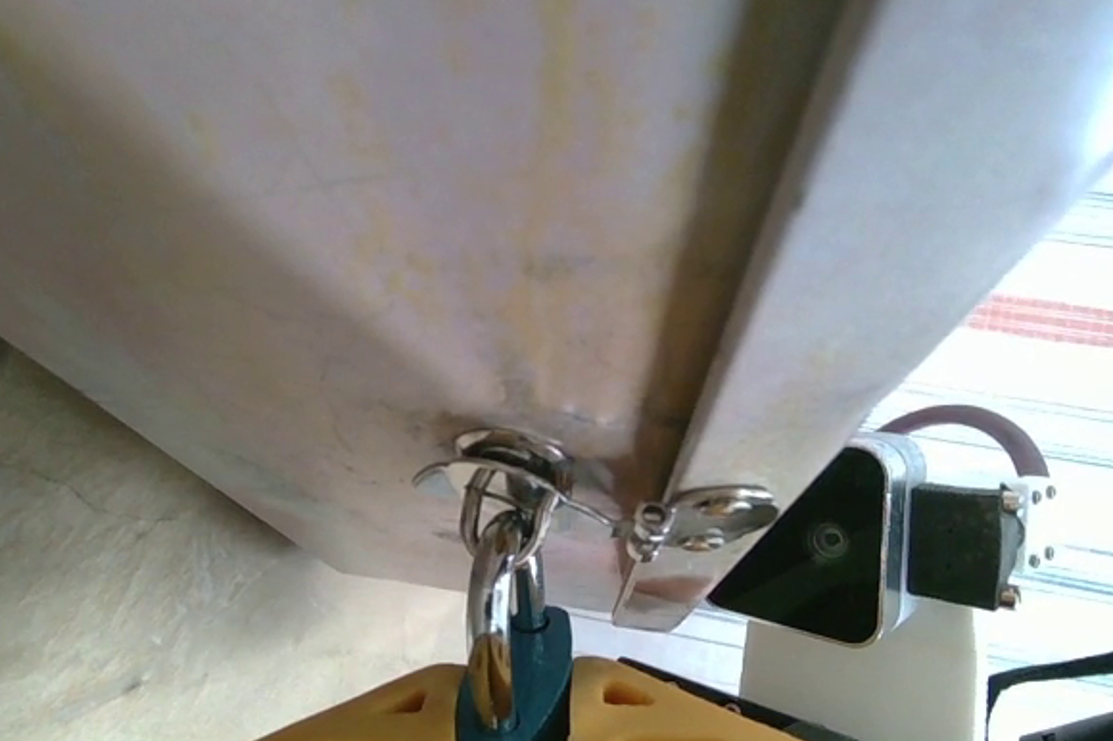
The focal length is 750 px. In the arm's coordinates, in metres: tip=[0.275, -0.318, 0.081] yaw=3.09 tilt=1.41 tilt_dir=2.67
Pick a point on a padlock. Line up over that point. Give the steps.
Padlock: at (515, 695)
Where the gripper would land: (36, 606)
Error right in the picture ≈ -0.007 m (as if seen from straight overhead; perspective puts the point's pixel right of the landing spot)
Error up in the picture ≈ 0.018 m (as if seen from straight overhead; perspective puts the point's pixel below the landing spot)
Picture right, in the arm's axes = (cos(yaw), sin(yaw)) = (cos(3.09), sin(3.09)) = (-0.999, 0.052)
Picture up, in the arm's axes = (-sin(yaw), cos(yaw)) = (-0.052, -0.999)
Move = error right × picture right + error up × picture up = -0.007 × (-0.999, 0.052) + 0.018 × (-0.052, -0.999) = (0.006, -0.018) m
New position = tip + move = (0.275, -0.318) + (0.006, -0.018) = (0.281, -0.336) m
Length of the move = √(0.006² + (-0.018)²) = 0.019 m
Already lined up (within 0.02 m)? 0.019 < 0.02, so yes
